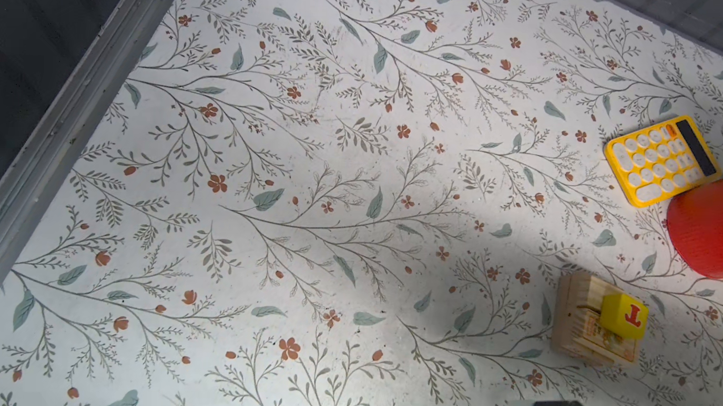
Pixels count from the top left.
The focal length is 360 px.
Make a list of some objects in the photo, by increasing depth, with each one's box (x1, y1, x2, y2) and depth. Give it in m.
1. yellow cube: [600, 294, 649, 339]; 0.321 m
2. yellow calculator: [604, 116, 721, 208]; 0.441 m

